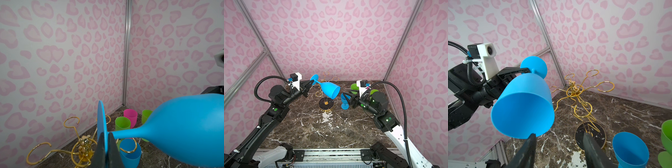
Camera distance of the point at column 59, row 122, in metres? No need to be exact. 0.54 m.
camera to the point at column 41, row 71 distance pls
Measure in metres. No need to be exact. 0.42 m.
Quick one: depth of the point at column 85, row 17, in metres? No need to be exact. 0.54 m.
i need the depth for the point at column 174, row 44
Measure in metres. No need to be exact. 0.65 m.
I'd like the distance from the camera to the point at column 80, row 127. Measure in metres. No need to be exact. 0.66 m.
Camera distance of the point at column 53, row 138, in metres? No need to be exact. 0.53 m.
